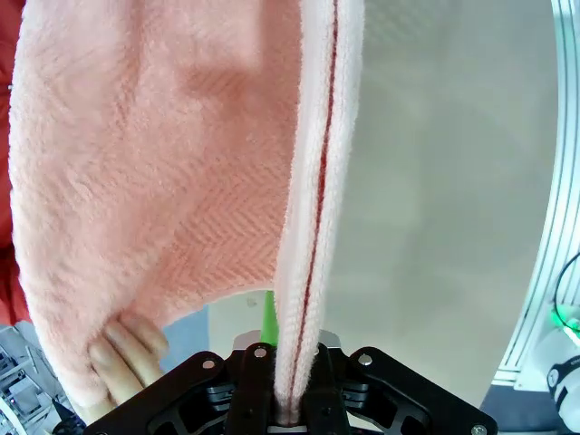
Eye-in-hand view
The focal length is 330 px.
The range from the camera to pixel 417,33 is 425 mm.
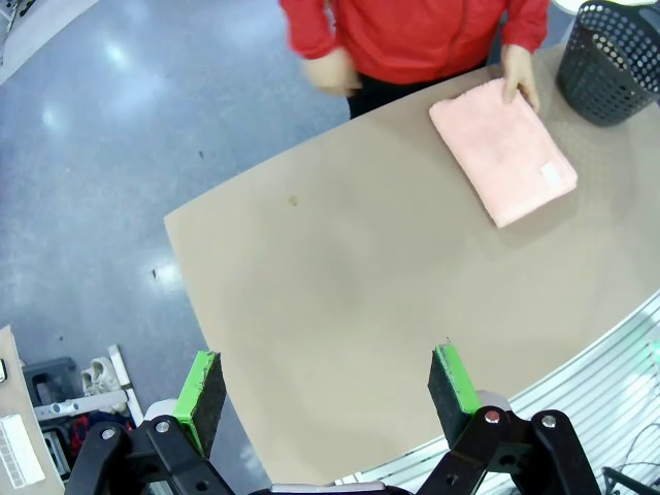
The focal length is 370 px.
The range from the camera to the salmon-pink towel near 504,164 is 598 mm.
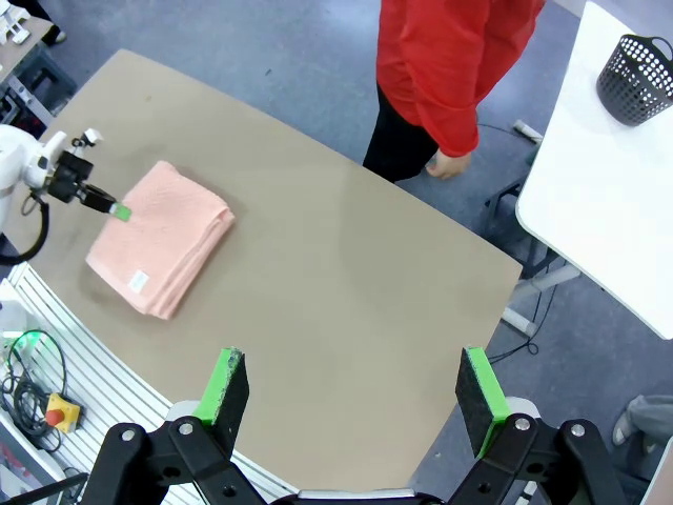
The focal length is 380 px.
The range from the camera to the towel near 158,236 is 644 mm.
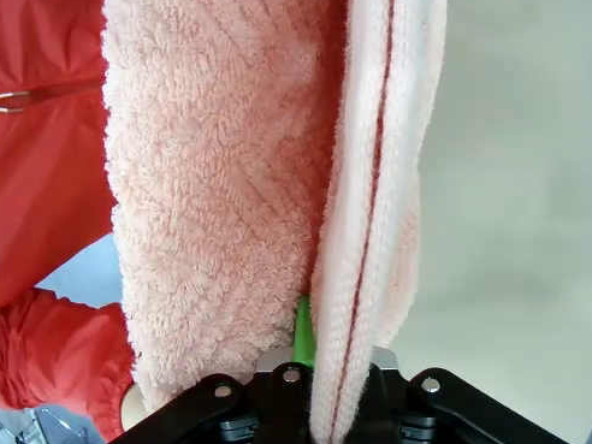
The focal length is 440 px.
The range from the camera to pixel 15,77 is 321 mm.
